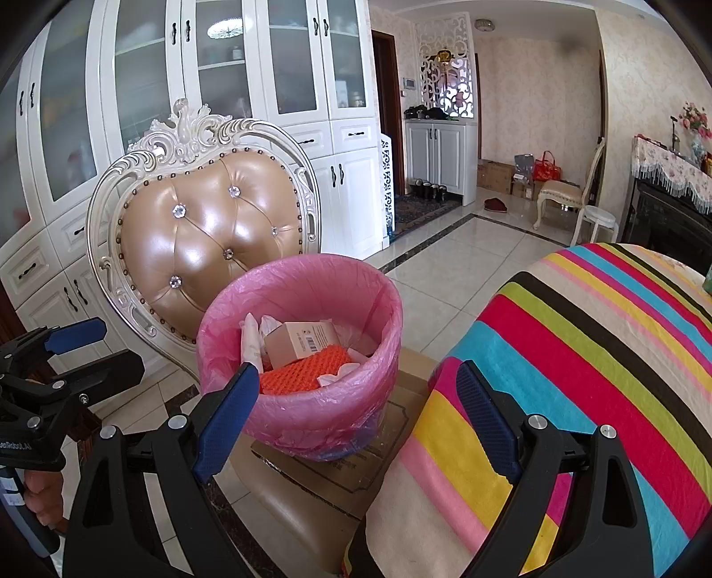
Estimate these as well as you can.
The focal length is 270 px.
How far is the chair seat at (293, 502) from me, looking through this camera? Reply in plain English.
Depth: 30.5 cm.
How far is the spot at pixel (506, 146) from me, looking through this camera? Reply in plain English.
Depth: 313.6 cm.
How far is the spot at pixel (521, 216) from me, looking through this camera? Reply in plain English.
Depth: 256.0 cm.
